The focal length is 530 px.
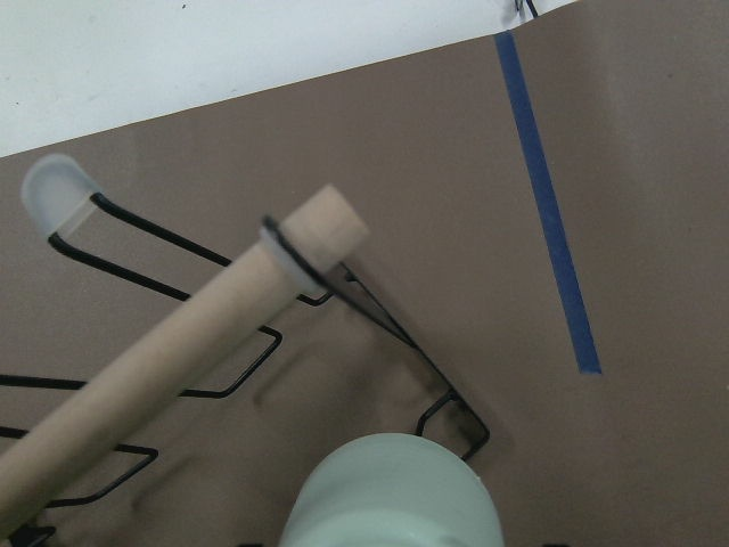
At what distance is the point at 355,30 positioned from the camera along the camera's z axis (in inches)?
17.56

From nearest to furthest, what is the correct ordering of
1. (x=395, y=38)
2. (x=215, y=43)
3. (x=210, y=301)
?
(x=210, y=301)
(x=395, y=38)
(x=215, y=43)

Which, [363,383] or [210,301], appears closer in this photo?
[210,301]

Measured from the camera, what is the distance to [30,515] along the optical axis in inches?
4.26

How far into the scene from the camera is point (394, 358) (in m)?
0.276

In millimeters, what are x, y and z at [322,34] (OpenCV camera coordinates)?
(-36, -206, 451)

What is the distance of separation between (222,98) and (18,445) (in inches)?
15.71

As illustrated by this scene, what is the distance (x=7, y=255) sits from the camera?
332 mm

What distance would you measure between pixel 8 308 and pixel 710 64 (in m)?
0.425

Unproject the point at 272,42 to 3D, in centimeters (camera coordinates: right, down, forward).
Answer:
(-8.0, -20.2, 45.8)

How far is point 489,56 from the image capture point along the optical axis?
11.90 inches

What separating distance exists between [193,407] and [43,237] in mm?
149

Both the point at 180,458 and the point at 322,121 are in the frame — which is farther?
the point at 322,121

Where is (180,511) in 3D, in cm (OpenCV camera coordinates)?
(-9.7, 12.4, 27.9)

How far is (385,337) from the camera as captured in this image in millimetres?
280

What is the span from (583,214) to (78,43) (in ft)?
1.567

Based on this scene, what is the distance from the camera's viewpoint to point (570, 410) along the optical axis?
25.7 centimetres

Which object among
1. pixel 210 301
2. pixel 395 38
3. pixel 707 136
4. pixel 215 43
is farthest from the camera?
pixel 215 43

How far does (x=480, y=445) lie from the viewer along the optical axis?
25.9 cm

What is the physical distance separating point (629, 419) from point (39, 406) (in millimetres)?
319

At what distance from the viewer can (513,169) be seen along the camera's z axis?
28.7cm

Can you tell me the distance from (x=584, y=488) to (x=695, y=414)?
6.2 centimetres

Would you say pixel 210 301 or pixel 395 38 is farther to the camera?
pixel 395 38
